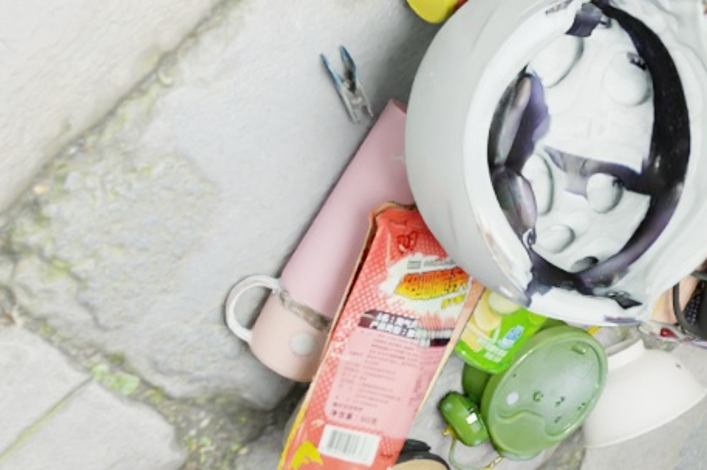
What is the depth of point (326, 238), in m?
0.929
